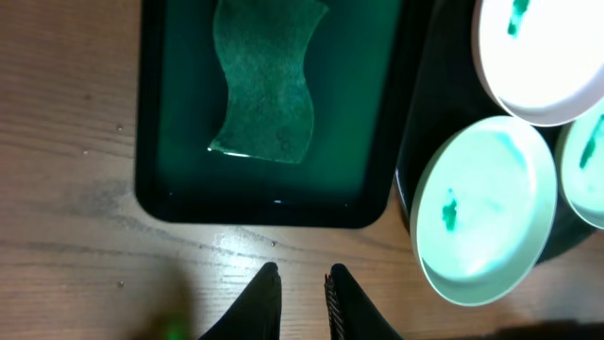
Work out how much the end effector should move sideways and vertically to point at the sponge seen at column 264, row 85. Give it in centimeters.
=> left 2.7 cm / up 3.2 cm
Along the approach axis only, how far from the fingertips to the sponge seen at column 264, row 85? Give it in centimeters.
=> about 14.4 cm
